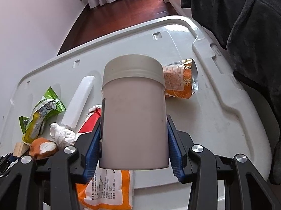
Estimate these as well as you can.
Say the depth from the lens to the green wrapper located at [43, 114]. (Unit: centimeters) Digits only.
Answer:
28.1
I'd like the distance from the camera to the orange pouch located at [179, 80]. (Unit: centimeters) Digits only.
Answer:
19.1
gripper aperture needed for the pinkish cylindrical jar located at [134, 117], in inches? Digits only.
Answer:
1.6
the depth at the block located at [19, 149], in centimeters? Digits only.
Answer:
22.5
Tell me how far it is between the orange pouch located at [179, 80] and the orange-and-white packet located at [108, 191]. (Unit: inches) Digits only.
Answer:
6.6
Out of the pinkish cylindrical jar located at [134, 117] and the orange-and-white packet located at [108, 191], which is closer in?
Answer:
pinkish cylindrical jar
